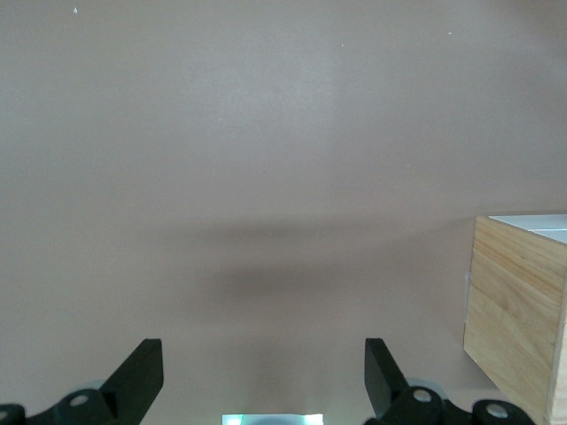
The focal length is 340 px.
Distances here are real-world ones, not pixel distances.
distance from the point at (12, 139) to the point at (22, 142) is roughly 0.6 inches
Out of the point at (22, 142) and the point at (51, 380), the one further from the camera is the point at (51, 380).
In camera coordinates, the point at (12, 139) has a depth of 21.3 inches.
